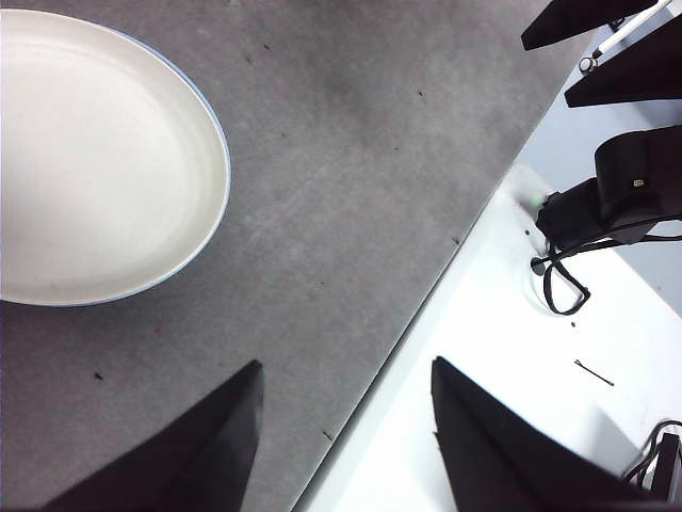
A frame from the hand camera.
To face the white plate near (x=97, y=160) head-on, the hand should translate seven inches to the left and one inch up.
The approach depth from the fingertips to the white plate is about nine inches.
